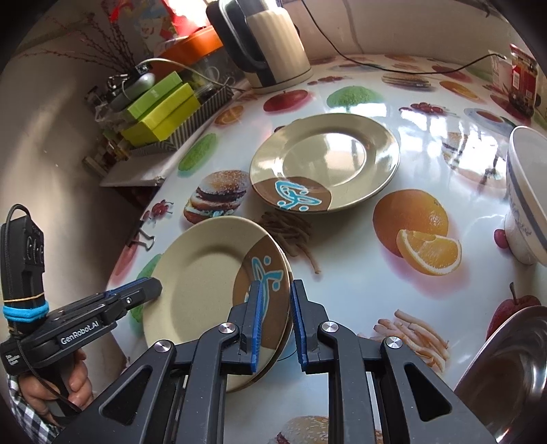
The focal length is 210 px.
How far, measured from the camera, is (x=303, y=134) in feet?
0.728

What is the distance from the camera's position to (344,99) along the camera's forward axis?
25.6cm

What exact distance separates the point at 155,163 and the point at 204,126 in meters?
0.143

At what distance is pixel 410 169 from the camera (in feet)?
0.521

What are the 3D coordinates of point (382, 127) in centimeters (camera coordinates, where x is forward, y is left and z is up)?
(17.2, -11.0, 10.5)

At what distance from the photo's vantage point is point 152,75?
0.360 m

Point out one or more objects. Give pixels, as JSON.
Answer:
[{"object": "electric kettle", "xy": [270, 44]}]

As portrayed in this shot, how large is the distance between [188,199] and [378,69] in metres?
0.435

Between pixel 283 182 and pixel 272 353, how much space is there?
0.144m

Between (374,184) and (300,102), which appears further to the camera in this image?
(300,102)

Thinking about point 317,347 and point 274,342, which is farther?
point 274,342

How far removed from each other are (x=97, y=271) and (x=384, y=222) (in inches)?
46.70

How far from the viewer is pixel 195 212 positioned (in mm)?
245

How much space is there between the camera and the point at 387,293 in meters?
0.121

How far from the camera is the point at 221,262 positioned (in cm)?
16.3

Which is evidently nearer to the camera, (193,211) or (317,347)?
(317,347)

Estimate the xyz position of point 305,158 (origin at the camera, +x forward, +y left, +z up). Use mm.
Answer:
(204, -33, 75)

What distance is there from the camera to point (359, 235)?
0.151 meters
